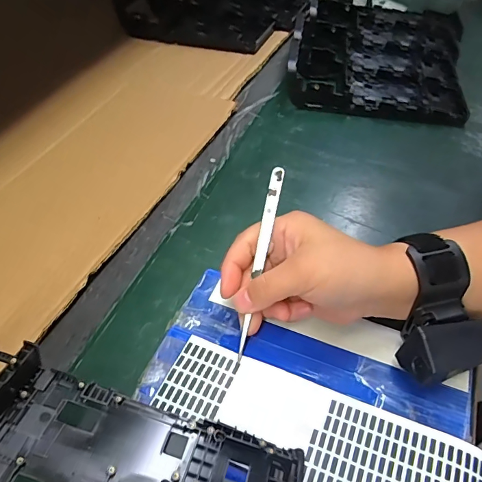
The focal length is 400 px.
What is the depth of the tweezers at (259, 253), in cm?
27.5
